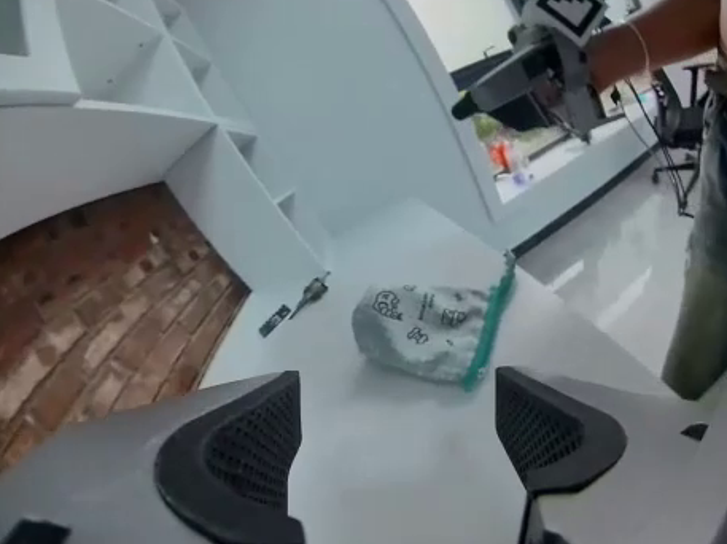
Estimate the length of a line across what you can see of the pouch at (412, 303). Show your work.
Real size ≈ 17.1 cm
Endpoints: (368, 290), (496, 328)
Size in the image = √((496 - 368)² + (328 - 290)²) = 134 px
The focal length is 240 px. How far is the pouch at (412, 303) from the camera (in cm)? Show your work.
Depth = focal length × real size / size in the image = 240 × 17.1 / 134 = 30.6 cm
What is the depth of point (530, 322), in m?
0.26
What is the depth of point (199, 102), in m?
0.44
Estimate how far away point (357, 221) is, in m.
1.03
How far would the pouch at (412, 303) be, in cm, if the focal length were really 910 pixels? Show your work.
Depth = focal length × real size / size in the image = 910 × 17.1 / 134 = 116.1 cm
